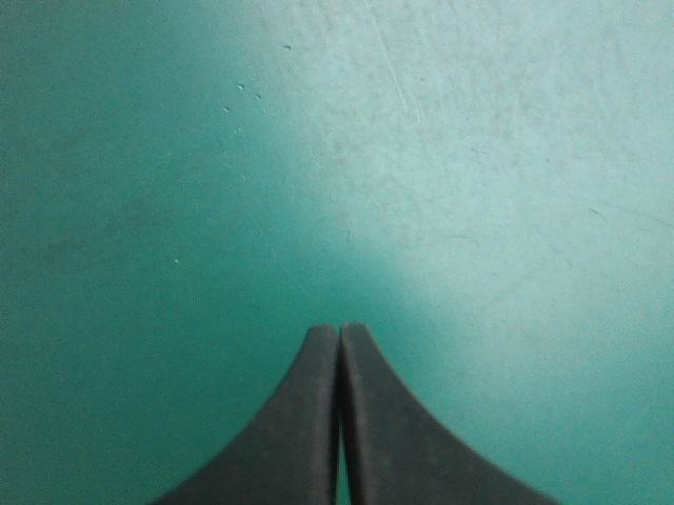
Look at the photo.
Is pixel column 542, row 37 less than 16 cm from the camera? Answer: no
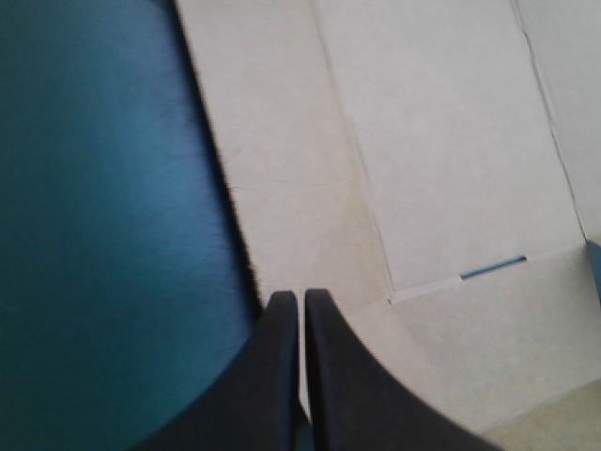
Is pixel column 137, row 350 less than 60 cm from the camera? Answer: yes
